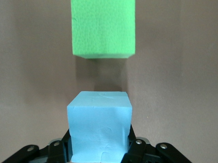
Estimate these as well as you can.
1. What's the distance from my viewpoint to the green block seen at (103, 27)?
Roughly 121mm from the viewpoint.
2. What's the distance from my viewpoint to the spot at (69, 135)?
Roughly 129mm from the viewpoint.
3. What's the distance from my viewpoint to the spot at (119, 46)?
Roughly 123mm from the viewpoint.
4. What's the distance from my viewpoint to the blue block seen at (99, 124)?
Roughly 119mm from the viewpoint.
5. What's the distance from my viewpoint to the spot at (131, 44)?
Roughly 122mm from the viewpoint.
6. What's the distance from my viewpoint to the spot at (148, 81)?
Roughly 187mm from the viewpoint.
